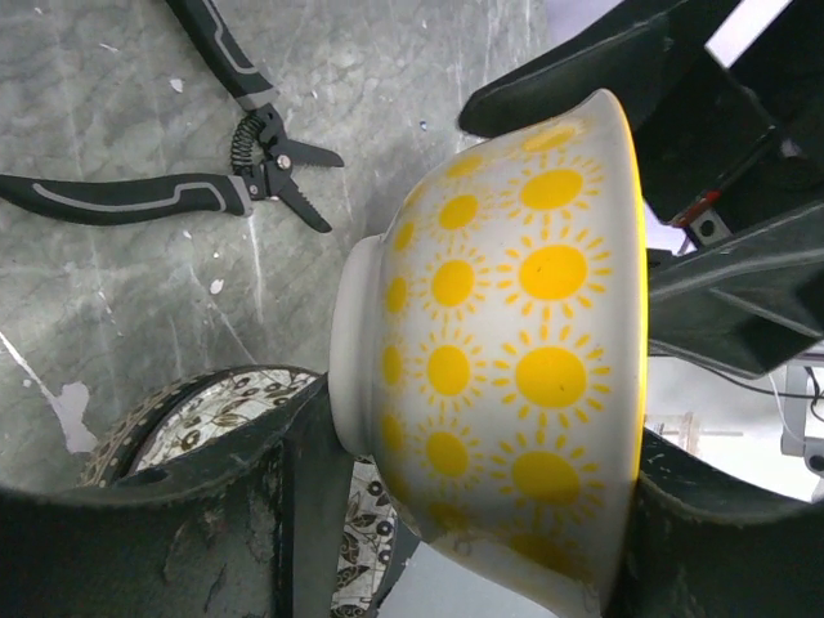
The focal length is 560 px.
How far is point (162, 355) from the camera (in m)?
0.252
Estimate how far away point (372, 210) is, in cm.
37.5
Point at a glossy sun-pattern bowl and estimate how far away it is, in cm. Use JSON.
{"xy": [491, 318], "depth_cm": 8.9}
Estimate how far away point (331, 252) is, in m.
0.343
